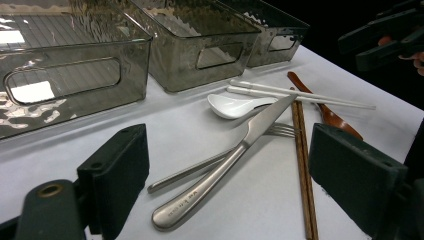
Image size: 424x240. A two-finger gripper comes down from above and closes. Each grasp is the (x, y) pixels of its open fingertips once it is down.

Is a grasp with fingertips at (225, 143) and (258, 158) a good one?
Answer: Yes

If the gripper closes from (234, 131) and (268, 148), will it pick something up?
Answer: Yes

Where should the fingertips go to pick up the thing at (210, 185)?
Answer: [[230, 139], [256, 159]]

